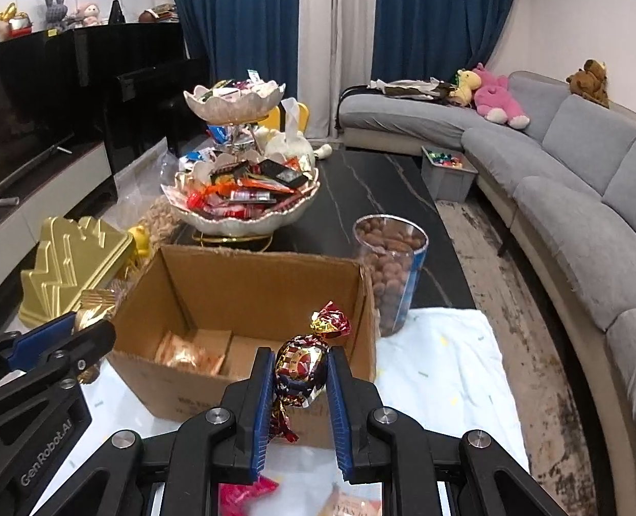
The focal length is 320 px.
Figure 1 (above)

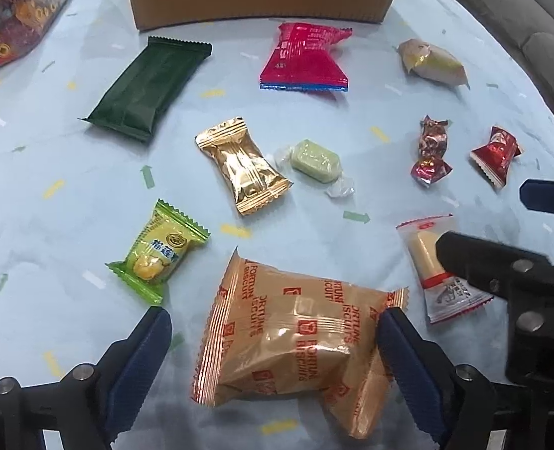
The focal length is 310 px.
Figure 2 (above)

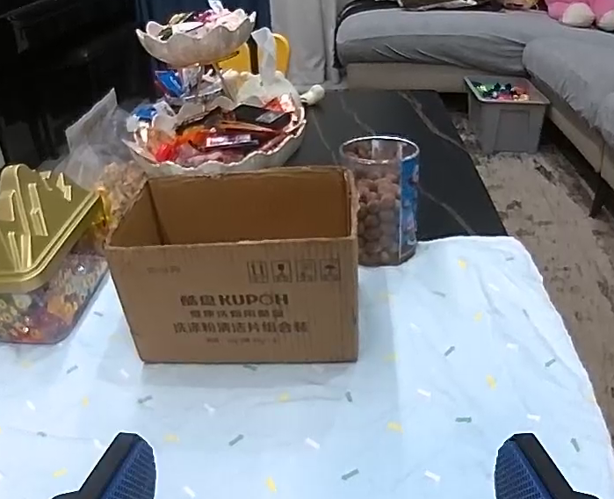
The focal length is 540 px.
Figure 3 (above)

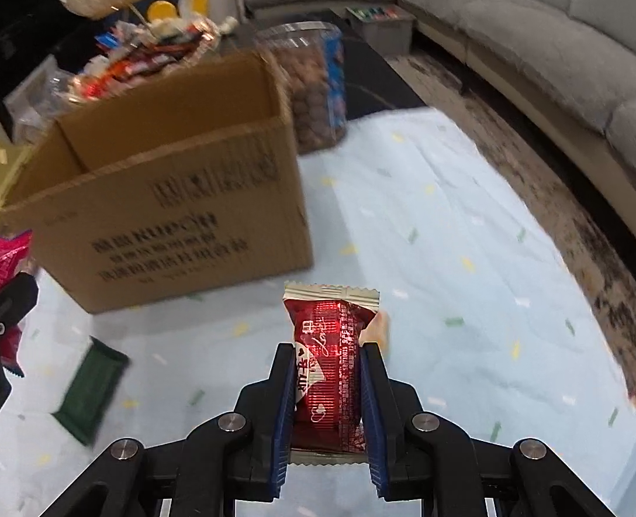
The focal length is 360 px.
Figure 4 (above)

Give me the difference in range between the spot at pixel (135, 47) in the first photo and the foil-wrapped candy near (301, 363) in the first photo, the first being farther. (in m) 1.406 meters
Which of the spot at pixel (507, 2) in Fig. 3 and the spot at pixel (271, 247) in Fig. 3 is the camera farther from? the spot at pixel (507, 2) in Fig. 3
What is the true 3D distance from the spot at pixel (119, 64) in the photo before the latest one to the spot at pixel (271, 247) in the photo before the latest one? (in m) 2.347 meters
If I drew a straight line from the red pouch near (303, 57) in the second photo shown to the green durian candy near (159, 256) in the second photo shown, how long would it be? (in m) 0.147 meters
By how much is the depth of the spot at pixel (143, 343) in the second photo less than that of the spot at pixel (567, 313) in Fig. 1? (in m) 0.672 meters
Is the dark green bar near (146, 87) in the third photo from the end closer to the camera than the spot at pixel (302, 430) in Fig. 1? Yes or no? yes
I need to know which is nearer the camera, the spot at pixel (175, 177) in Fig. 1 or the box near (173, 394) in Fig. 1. the box near (173, 394) in Fig. 1
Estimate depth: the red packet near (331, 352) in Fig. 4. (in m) 0.108 meters
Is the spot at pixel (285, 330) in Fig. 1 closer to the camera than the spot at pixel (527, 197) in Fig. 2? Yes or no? no
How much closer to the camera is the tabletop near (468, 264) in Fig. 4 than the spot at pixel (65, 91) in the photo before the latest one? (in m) 1.820 meters
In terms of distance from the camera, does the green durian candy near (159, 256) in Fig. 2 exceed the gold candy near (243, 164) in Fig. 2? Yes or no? no
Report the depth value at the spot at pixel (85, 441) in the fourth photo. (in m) 0.223 meters
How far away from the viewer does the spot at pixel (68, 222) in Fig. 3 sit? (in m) 0.627 meters
